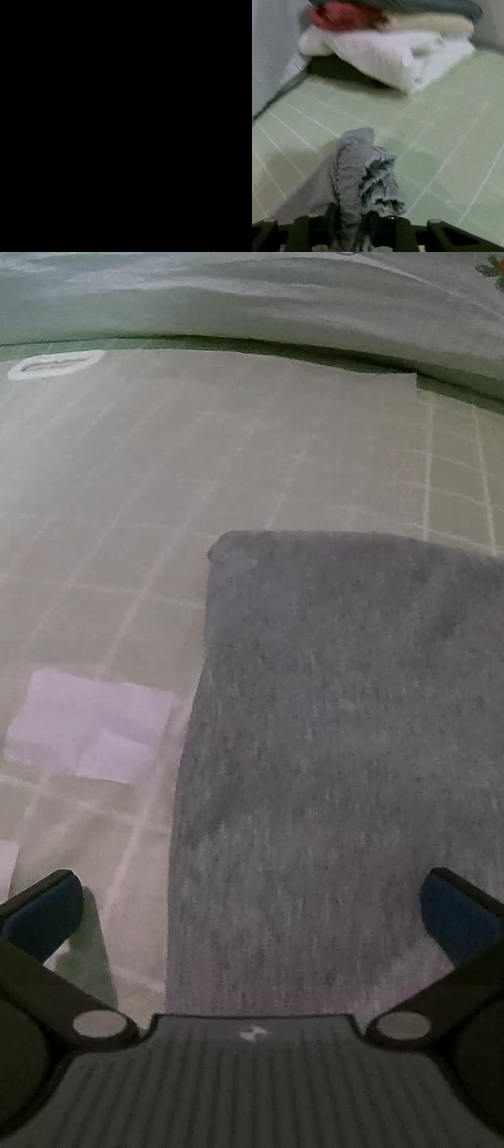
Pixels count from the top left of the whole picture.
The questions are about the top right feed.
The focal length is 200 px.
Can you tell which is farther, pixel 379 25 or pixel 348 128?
pixel 348 128

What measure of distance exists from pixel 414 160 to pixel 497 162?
9.4 cm

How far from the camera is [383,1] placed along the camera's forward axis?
0.603ft

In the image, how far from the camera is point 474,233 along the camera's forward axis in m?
0.142

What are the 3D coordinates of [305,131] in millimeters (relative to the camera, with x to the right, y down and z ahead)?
(-118, 7, 318)

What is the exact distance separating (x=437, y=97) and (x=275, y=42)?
1.147 ft

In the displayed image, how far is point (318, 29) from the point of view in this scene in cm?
32.7

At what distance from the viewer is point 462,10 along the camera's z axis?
25.2 centimetres

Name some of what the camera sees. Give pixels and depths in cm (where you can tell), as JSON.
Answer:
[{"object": "sheet", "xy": [471, 145], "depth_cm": 21.0}, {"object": "grey garment", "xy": [363, 175]}]

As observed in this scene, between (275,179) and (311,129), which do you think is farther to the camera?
(311,129)

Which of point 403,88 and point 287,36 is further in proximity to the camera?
point 287,36

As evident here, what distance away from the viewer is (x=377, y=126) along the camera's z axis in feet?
0.898

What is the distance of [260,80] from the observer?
378 millimetres

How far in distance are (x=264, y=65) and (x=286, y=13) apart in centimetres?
13.1

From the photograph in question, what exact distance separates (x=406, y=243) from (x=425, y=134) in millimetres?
184

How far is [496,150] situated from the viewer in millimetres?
194

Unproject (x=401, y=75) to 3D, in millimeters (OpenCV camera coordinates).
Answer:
(30, -62, 242)

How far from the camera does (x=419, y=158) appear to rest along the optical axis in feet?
0.713
